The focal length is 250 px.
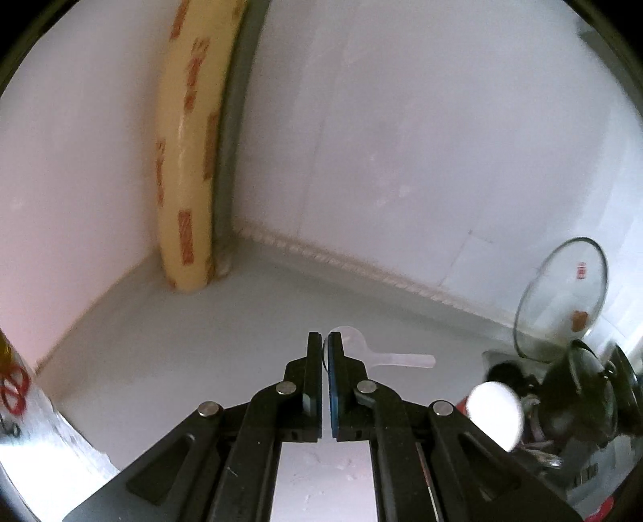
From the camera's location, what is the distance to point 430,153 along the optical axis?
0.32 meters

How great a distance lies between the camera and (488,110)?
0.25 m

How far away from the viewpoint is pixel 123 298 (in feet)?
0.96

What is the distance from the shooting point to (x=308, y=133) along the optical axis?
35.2 centimetres

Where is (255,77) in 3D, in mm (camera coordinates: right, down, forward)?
(-109, -333, 307)

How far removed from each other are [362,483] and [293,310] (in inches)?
11.07

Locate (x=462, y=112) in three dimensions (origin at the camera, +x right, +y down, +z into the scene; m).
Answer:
(0.214, -0.243, 0.266)

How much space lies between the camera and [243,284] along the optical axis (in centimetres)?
41.7

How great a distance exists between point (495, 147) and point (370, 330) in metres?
0.37

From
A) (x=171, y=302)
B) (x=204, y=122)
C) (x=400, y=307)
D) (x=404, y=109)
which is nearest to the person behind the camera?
(x=204, y=122)

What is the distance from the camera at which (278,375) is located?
0.996ft

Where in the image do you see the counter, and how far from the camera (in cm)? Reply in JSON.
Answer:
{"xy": [193, 345], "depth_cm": 30.0}

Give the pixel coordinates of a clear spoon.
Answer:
[402, 360]

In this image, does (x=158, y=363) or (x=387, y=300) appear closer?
(x=158, y=363)

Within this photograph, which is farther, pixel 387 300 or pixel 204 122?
pixel 387 300

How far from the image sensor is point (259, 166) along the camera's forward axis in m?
0.40

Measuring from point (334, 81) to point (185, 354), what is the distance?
1.487 ft

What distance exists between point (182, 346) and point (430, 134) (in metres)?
0.47

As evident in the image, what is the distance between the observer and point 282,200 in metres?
0.43
